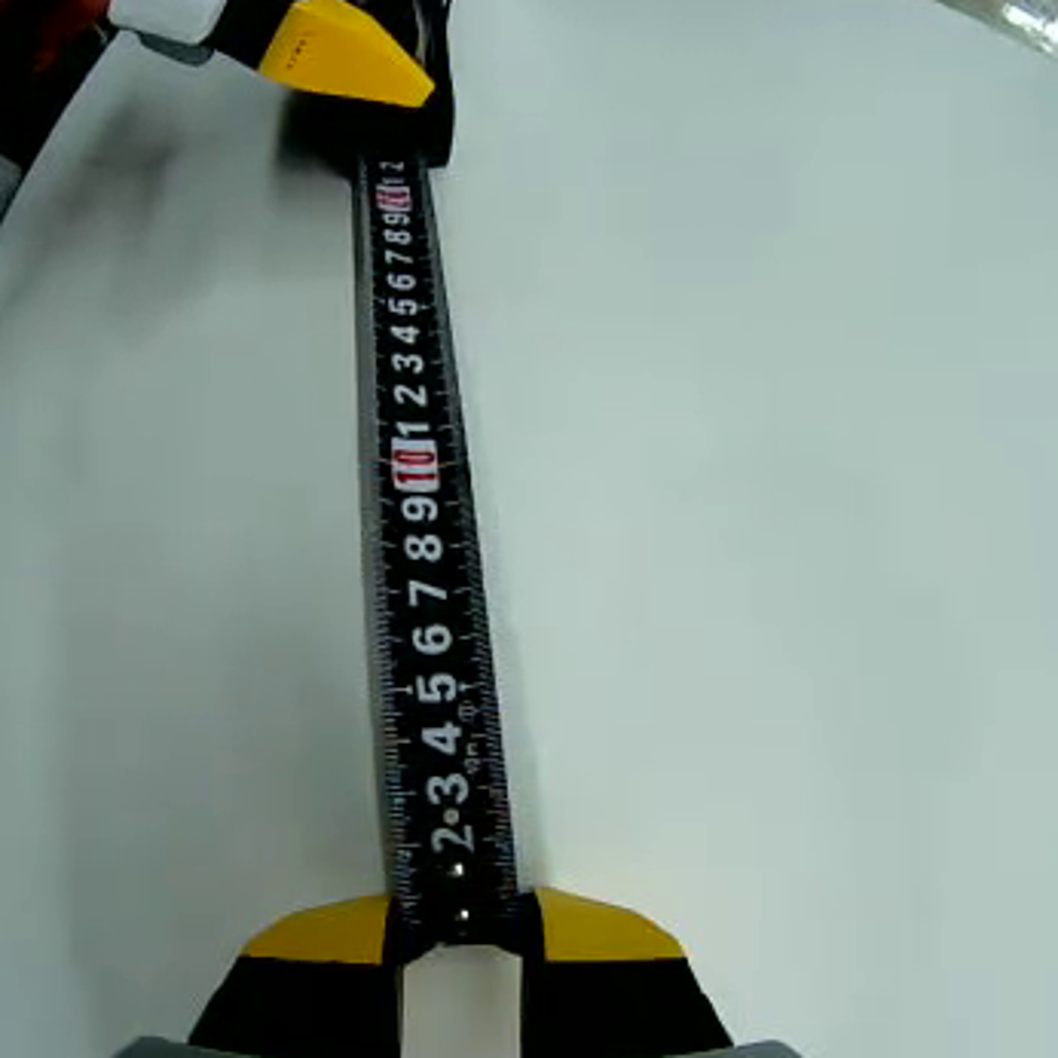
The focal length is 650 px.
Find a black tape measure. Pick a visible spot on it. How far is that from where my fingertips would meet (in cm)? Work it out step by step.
Where the fingertips would meet: at (488, 869), depth ≈ 12.5 cm
Black tape measure: at (447, 817), depth ≈ 10.9 cm
Forward = object depth - fingertip depth = 10.9 - 12.5 = -1.6 cm
Right of the fingertips ≈ -0.8 cm
Down from the fingertips ≈ -1.8 cm
Distance = √(forward² + right² + down²) = √((-1.6)² + (-0.8)² + (-1.8)²) = 2.5 cm
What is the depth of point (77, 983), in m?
0.120
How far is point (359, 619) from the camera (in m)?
0.144
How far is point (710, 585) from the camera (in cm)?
14.2
